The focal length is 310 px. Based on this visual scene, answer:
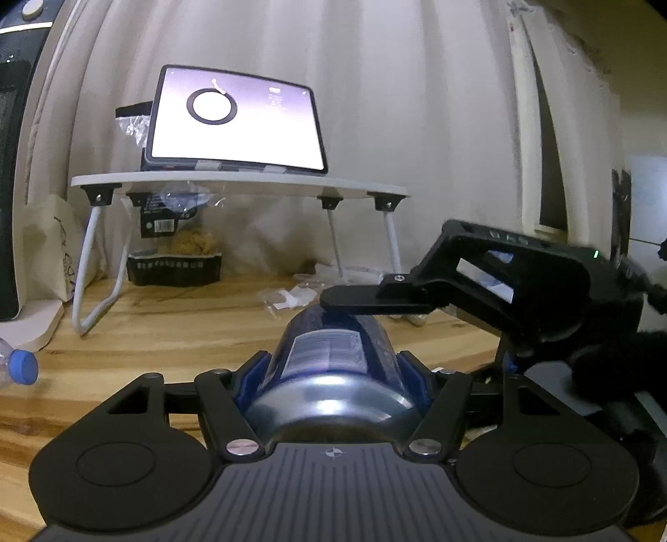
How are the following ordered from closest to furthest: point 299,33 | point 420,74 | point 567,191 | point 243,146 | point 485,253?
point 485,253 → point 243,146 → point 299,33 → point 420,74 → point 567,191

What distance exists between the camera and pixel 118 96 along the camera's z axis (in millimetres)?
503

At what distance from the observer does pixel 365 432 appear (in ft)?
0.265

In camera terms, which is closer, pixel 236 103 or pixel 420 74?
pixel 236 103

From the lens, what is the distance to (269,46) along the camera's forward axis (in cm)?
60.0

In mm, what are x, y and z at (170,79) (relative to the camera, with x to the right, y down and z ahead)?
(-216, -268, 309)

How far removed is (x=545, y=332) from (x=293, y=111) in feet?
1.381

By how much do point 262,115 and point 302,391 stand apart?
397 mm

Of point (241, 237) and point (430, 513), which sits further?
point (241, 237)

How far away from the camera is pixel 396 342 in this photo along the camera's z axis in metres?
0.409

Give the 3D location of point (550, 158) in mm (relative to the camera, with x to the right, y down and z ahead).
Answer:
(993, -561, 1089)

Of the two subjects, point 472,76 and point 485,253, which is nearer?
point 485,253

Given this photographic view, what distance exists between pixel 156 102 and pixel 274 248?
1.598ft

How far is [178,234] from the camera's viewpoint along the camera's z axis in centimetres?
60.6

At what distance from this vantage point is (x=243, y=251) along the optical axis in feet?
2.407

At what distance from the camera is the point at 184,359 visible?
310 millimetres

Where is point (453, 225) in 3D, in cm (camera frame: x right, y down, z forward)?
(5.4, -2.5, 13.2)

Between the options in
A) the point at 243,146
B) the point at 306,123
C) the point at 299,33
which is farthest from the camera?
the point at 299,33

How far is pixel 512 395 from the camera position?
76mm

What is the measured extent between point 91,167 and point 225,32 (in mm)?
459

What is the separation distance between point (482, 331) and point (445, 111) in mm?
685

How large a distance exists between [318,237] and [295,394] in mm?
687

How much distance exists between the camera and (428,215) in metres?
0.838
